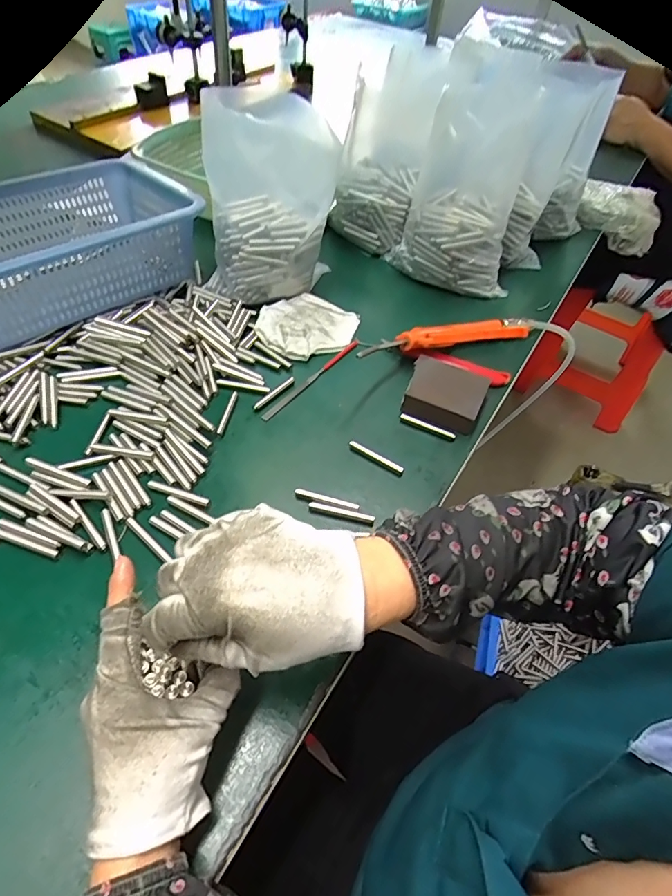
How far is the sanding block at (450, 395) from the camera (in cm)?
48.8
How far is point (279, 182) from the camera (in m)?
0.474
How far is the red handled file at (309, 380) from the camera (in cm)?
50.8
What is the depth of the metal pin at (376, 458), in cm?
43.9
